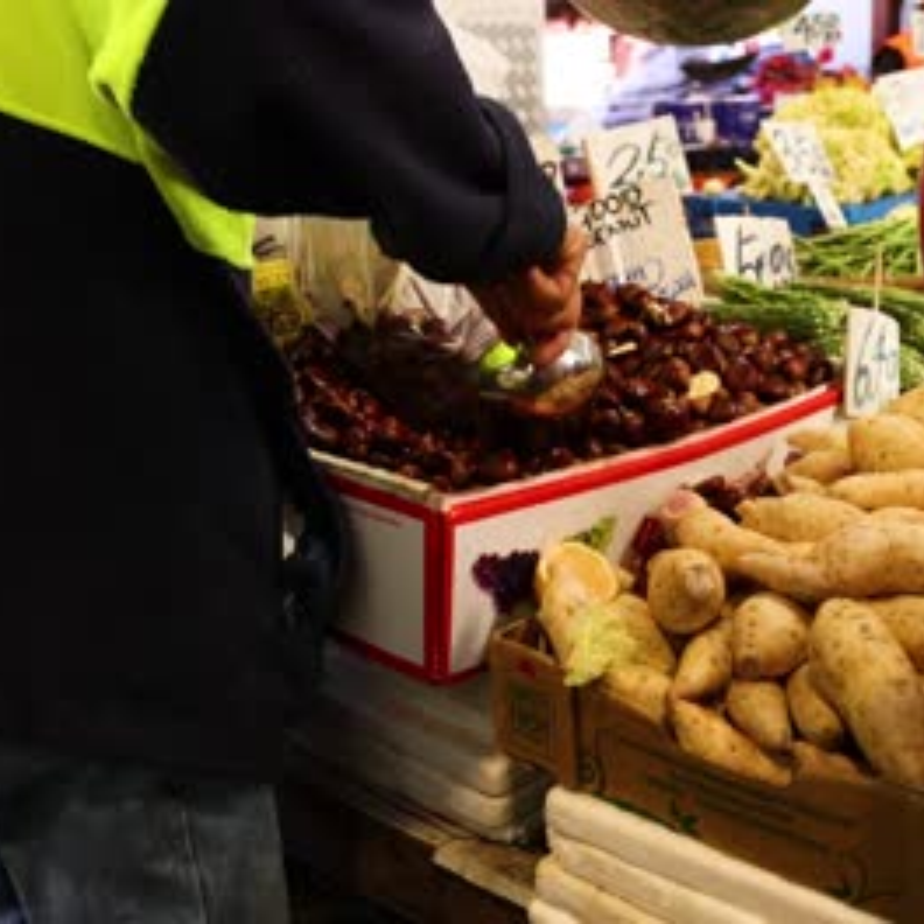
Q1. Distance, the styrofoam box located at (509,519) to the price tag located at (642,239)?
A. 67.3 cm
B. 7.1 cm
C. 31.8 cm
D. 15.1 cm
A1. A

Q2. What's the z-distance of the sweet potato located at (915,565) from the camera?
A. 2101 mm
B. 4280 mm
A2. A

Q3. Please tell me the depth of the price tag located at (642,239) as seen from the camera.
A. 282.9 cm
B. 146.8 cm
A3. A

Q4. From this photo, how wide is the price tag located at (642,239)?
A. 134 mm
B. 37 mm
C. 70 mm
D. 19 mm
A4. A

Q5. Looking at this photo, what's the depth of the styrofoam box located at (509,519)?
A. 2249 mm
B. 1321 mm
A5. A

